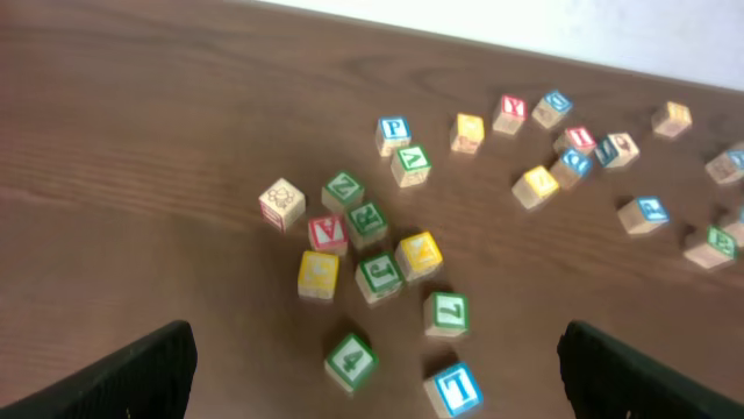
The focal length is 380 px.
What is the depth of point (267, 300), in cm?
32.5
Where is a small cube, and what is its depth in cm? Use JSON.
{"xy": [644, 215], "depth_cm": 39.4}
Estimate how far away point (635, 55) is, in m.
0.55
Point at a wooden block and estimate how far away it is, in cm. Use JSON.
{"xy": [352, 359], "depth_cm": 28.4}
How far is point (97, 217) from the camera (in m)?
0.34
